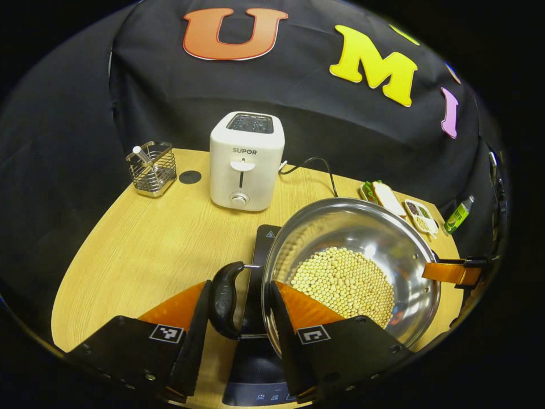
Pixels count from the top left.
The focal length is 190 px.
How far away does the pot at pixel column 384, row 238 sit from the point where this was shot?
Somewhere near 9.8 in.
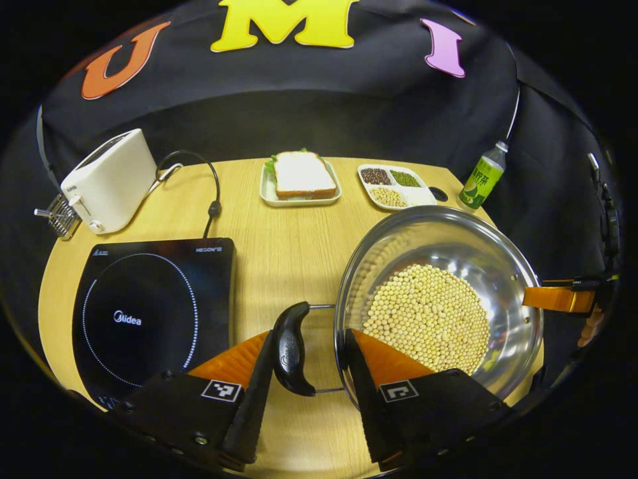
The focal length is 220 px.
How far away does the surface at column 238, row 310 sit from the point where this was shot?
Somewhere near 8.9 in.
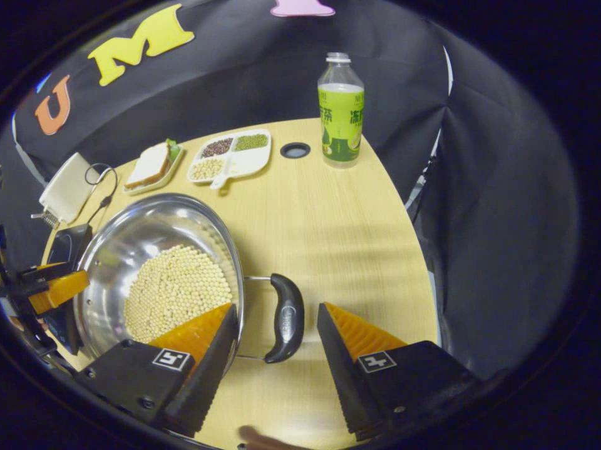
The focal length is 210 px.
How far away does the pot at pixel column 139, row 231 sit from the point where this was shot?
Somewhere near 8.7 in.
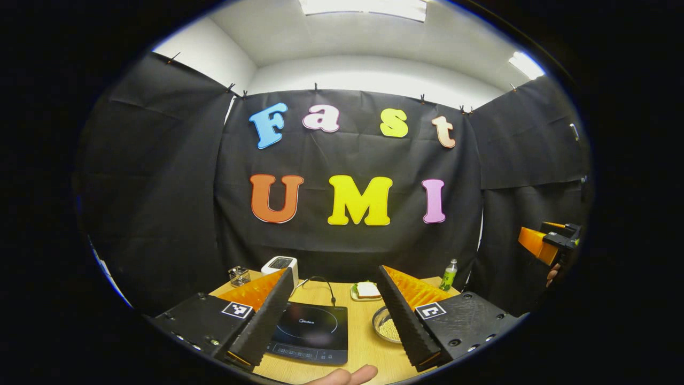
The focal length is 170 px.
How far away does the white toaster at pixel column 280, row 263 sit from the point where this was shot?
Somewhere near 26.0 in.
